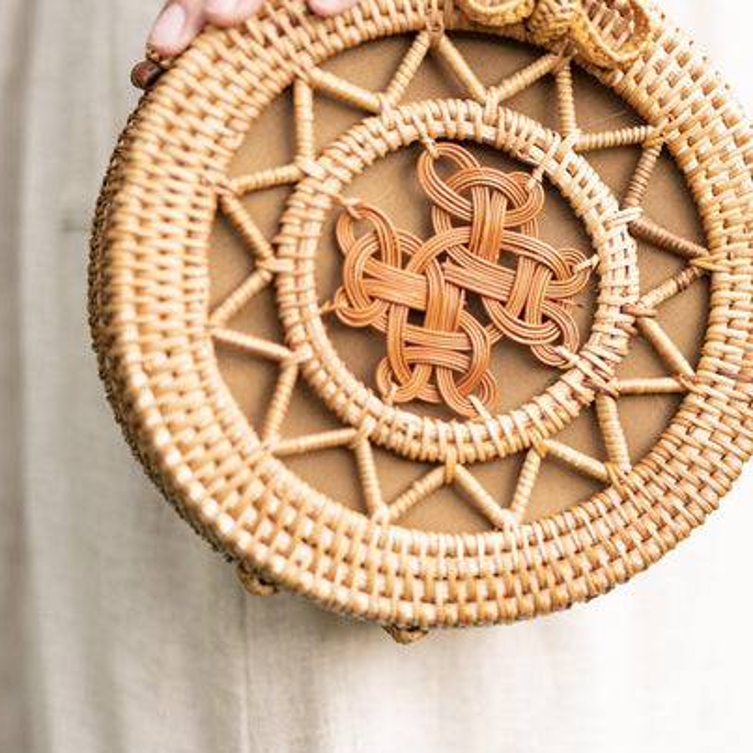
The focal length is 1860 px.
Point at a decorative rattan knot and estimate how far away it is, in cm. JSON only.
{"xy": [458, 275], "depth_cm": 50.6}
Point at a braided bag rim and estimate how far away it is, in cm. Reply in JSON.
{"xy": [324, 525], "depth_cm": 48.6}
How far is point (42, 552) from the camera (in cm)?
59.7
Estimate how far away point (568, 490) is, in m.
0.52
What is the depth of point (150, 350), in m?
0.47
